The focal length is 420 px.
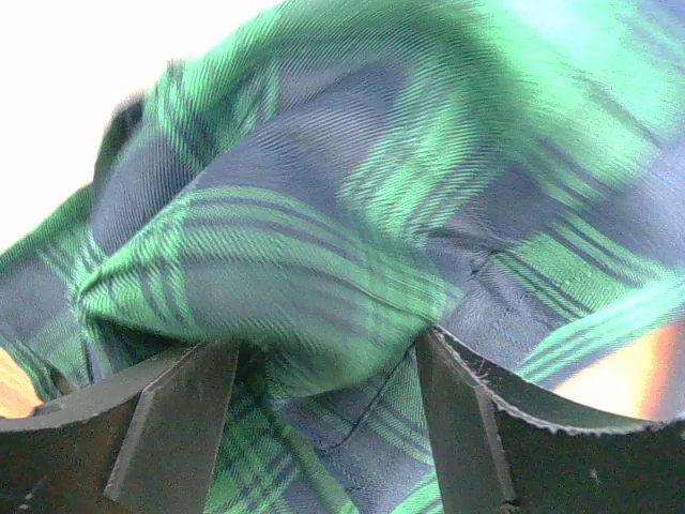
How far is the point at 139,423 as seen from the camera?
0.252 feet

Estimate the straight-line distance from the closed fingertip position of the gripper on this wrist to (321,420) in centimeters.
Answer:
3.4

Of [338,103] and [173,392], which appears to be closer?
[173,392]

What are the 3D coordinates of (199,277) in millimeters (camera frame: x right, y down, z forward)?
(-39, 5, 108)

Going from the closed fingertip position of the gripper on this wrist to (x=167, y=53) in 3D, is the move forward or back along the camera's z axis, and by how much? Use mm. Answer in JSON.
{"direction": "forward", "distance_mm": 35}

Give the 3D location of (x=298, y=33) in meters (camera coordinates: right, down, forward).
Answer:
(-0.016, -0.071, 0.129)

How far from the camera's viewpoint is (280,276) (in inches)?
4.46

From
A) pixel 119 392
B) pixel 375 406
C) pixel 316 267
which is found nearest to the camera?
pixel 119 392

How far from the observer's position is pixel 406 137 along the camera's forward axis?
0.423 feet

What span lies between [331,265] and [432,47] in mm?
73

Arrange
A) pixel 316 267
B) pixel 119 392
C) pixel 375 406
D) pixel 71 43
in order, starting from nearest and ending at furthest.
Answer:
1. pixel 119 392
2. pixel 316 267
3. pixel 375 406
4. pixel 71 43

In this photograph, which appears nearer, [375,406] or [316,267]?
[316,267]

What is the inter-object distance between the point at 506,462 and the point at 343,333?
6.1 cm

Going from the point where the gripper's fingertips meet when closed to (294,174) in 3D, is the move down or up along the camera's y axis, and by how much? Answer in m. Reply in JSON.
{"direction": "up", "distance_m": 0.049}

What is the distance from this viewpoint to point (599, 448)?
4.5cm

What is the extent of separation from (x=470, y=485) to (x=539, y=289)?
100 mm

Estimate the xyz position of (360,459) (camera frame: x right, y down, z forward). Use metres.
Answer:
(0.004, 0.072, 0.149)

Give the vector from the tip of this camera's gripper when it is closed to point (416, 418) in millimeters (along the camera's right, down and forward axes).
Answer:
(32, 32, 1)

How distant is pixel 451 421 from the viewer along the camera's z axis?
9.9 cm

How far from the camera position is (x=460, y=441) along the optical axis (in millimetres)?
92

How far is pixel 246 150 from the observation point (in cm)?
12.3

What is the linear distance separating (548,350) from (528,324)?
0.055 ft

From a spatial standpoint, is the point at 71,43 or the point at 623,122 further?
the point at 71,43

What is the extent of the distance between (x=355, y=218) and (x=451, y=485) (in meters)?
0.075

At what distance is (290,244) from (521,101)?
0.272ft

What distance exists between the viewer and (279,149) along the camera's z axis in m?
0.122

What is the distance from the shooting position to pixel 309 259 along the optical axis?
117 millimetres
